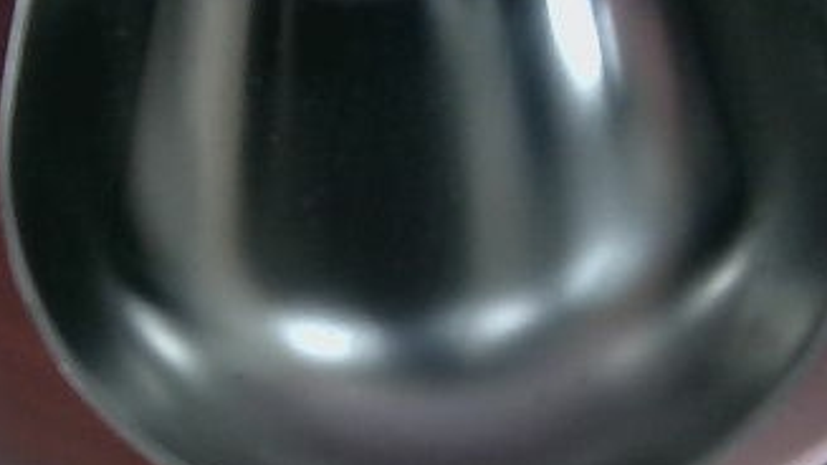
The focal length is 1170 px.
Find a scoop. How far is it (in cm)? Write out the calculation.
Position in the image: (436, 205)
Opposite edges: (61, 358), (802, 358)
Span in the image = 802 - 61 = 741 px
True span ≈ 9.0 cm
Depth = focal length × true span / span in the image = 1170 × 9.0 / 741 = 14.2 cm
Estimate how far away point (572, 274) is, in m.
0.15
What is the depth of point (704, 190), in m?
0.15
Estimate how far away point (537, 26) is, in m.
0.16
